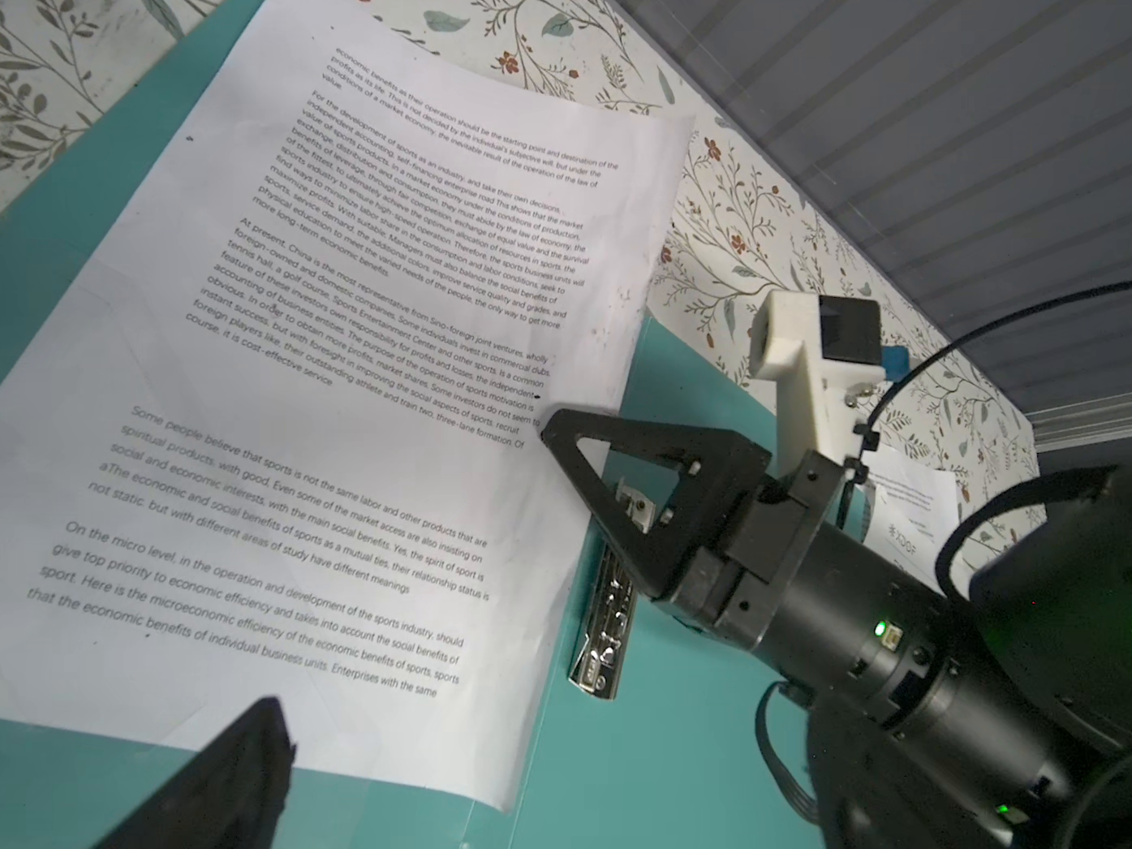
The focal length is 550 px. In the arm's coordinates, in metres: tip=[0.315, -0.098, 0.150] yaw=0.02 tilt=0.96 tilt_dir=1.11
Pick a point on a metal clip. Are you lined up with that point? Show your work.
Metal clip: pixel (609, 626)
Where the gripper would land if lowered straight down: (338, 675)
Gap right in the picture ≈ 0.124 m
Gap up in the picture ≈ 0.015 m
Picture right, in the arm's axes = (cos(yaw), sin(yaw)) = (cos(0.02), sin(0.02)) = (1.000, 0.020)
Picture up, in the arm's axes = (-sin(yaw), cos(yaw)) = (-0.020, 1.000)
Move = gap right × picture right + gap up × picture up = 0.124 × (1.000, 0.020) + 0.015 × (-0.020, 1.000) = (0.124, 0.017) m
New position = tip + move = (0.315, -0.098) + (0.124, 0.017) = (0.439, -0.081) m
Distance to move = √(0.124² + 0.017²) = 0.125 m
Lined up (within 0.02 m)? 0.125 ≥ 0.02, so no
